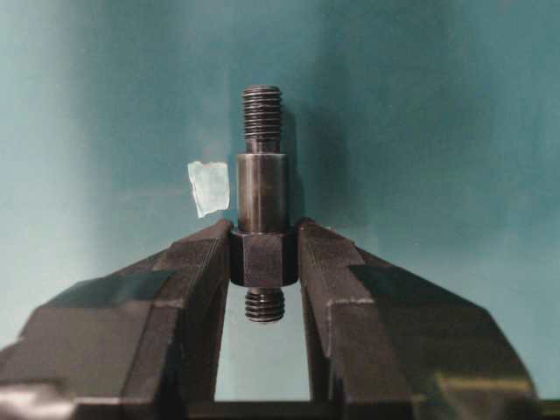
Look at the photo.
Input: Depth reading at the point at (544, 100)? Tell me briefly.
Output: Its depth is about 0.172 metres.
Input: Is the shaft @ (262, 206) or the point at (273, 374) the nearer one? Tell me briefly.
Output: Going with the shaft @ (262, 206).
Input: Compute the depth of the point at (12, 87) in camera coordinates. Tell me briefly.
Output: Maybe 0.164 metres.
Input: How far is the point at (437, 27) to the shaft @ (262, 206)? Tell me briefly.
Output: 0.072 metres
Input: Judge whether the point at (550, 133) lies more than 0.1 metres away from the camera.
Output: yes
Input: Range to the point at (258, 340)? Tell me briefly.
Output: Looks like 0.188 metres.
